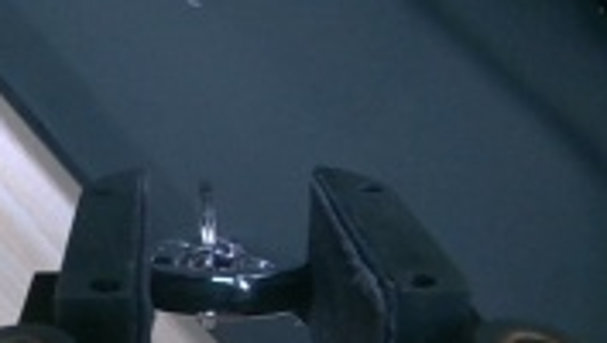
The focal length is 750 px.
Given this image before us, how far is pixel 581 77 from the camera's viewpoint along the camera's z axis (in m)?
0.235

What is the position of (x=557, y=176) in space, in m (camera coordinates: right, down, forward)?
(0.071, 0.002, 0.231)

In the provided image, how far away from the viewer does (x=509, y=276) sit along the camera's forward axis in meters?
0.226

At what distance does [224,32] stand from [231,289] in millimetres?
124

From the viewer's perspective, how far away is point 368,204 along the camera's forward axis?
9.9cm

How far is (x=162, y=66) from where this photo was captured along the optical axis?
213mm

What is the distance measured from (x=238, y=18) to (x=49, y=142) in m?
0.065

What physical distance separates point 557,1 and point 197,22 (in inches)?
4.14

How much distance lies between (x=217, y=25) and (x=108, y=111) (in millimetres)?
41

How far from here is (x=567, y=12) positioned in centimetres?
23.6

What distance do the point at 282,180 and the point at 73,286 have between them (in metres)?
0.142

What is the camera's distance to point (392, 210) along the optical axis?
97 millimetres

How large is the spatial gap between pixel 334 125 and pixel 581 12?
80mm

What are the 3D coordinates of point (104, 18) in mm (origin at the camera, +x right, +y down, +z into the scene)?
(-58, -45, 211)

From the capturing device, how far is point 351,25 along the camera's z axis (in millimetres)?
224

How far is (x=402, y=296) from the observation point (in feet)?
0.259

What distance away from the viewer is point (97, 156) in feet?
0.680

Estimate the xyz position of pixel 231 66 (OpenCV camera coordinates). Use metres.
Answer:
(-0.021, -0.030, 0.217)
